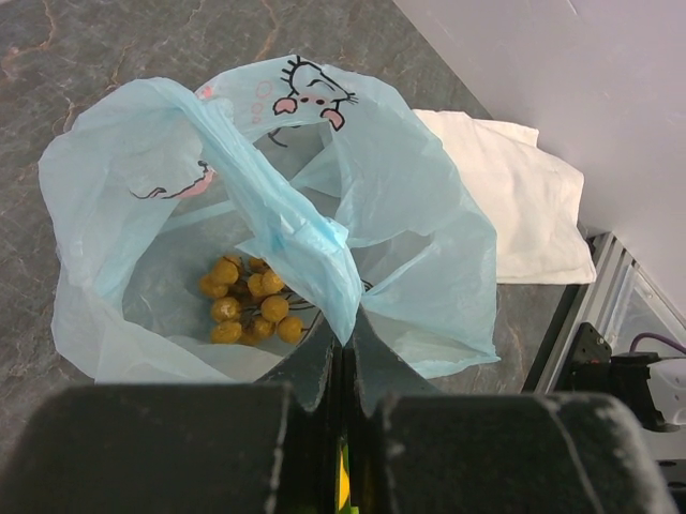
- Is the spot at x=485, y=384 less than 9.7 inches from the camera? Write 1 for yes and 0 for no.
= 0
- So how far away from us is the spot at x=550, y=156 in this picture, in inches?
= 27.1
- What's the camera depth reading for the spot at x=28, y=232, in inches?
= 13.8
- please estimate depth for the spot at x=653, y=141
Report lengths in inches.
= 24.3
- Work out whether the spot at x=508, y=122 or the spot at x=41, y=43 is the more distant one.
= spot at x=508, y=122
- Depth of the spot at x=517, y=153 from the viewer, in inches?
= 25.5
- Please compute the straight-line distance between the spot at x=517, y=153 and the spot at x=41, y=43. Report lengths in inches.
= 23.9
